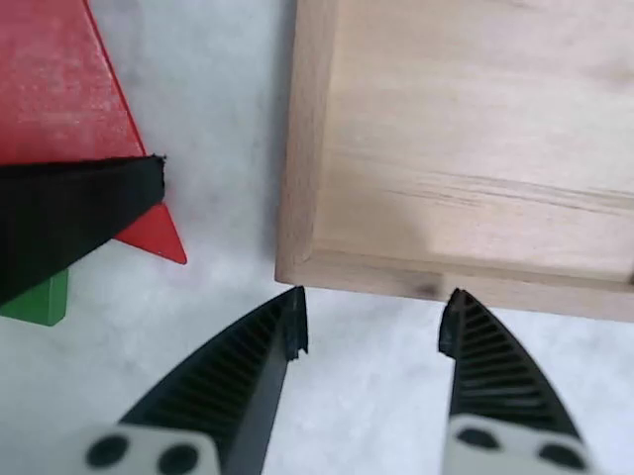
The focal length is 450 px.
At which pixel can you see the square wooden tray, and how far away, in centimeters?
[308,130], 12.1 centimeters

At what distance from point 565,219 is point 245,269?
9.7 cm

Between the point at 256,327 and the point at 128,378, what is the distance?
70mm

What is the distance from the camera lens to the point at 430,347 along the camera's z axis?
146 millimetres

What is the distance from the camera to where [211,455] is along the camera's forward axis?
0.071 metres

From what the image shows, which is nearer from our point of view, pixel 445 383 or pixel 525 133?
pixel 525 133

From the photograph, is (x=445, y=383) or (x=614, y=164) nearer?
(x=614, y=164)

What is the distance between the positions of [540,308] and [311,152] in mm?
84

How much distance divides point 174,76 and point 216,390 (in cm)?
8.1

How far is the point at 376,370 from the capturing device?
149 mm

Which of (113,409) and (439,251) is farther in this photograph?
(113,409)

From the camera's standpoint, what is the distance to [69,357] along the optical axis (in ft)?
0.491

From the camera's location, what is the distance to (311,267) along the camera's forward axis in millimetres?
133

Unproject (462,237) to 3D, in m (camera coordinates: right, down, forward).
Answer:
(0.040, 0.000, 0.133)

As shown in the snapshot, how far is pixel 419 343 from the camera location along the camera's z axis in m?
0.146

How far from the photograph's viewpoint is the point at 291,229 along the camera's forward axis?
0.427 ft

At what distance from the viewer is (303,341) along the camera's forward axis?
123mm

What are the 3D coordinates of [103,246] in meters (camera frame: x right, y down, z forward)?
(-0.069, 0.003, 0.138)
